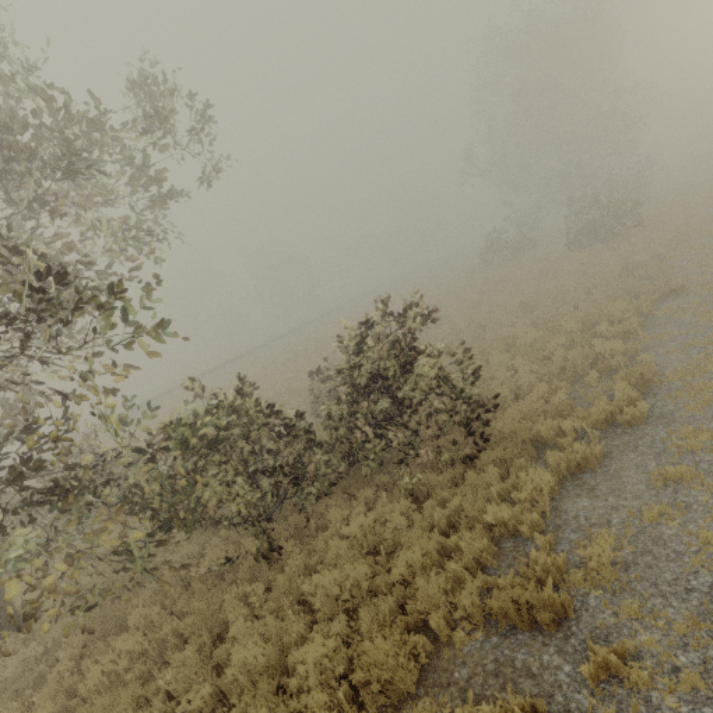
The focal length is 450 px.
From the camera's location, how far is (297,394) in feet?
65.1

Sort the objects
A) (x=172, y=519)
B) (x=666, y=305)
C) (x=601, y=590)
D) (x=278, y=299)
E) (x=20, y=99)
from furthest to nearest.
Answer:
(x=278, y=299) > (x=666, y=305) > (x=20, y=99) > (x=172, y=519) > (x=601, y=590)

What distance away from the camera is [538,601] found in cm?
511

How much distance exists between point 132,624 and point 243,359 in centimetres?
3300

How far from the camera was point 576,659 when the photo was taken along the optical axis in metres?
4.63

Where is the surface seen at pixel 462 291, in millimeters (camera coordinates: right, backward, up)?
(7070, -30200, 4328)

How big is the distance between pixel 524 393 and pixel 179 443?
8.33 metres

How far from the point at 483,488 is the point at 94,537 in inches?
247

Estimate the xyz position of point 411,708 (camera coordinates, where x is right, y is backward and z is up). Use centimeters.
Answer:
(60, -485, -387)

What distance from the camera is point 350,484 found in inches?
385

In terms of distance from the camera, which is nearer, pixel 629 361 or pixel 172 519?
pixel 172 519

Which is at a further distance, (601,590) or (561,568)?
(561,568)

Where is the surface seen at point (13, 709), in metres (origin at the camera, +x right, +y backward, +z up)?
(-5.66, -7.24, -5.83)

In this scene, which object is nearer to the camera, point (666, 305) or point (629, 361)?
point (629, 361)

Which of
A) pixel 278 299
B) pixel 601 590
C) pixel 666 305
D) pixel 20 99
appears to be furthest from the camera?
pixel 278 299

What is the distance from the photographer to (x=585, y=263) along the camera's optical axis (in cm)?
2274

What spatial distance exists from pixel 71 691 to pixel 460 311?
20.6m

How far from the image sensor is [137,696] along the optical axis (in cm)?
654

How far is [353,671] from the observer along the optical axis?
5635 millimetres

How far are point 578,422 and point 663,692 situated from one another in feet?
16.4

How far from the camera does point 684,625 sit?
4.42 m
